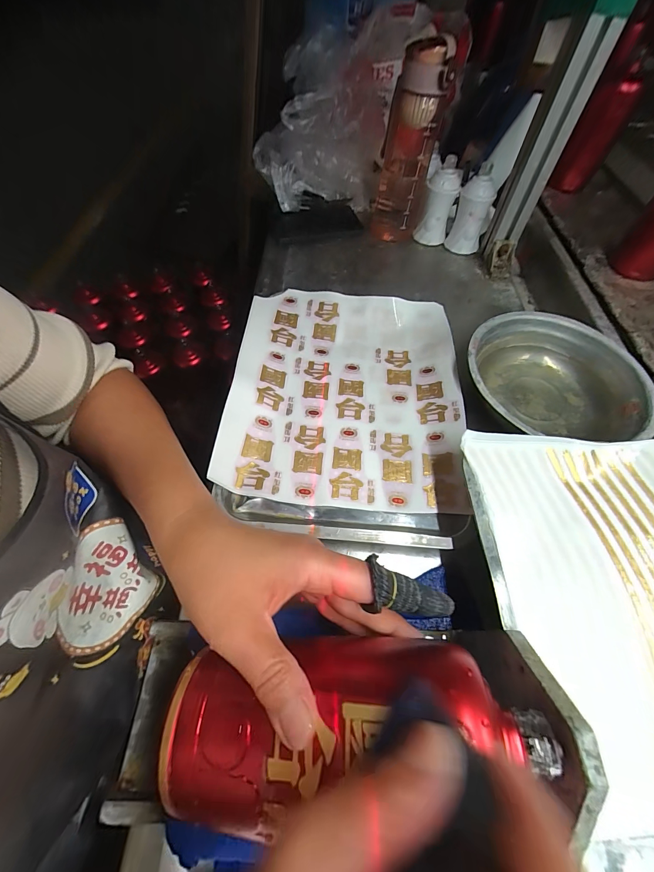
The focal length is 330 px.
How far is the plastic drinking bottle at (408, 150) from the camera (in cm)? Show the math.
Edge pixels: (438, 34), (382, 241)
Actual size ≈ 33.7 cm
Apparent size = sqrt((438 - 382)^2 + (241 - 34)^2) = 214 px
Distance from the camera = focal length * actual size / apparent size = 330 * 33.7 / 214 = 52.0 cm
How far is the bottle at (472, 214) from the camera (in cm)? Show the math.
Edge pixels: (484, 174), (458, 255)
Actual size ≈ 14.2 cm
Apparent size = sqrt((484 - 458)^2 + (255 - 174)^2) = 85 px
Distance from the camera = focal length * actual size / apparent size = 330 * 14.2 / 85 = 55.1 cm
